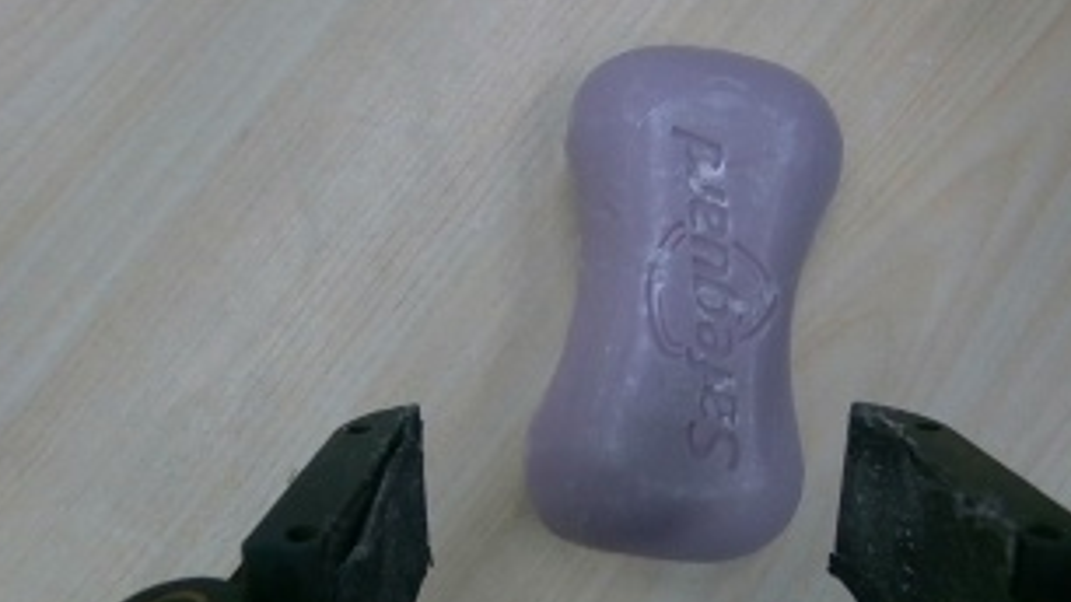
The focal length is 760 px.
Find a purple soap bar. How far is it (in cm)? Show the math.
Location: (705, 138)
Edge pixels: (654, 556), (713, 52)
Size in pixels = sqrt((713 - 654)^2 + (556 - 52)^2) = 507 px
Real size: about 8.8 cm
Depth = focal length * real size / size in pixels = 760 * 8.8 / 507 = 13.2 cm
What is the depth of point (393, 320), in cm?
15.5
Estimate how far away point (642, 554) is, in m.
0.136
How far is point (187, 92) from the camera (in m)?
0.153
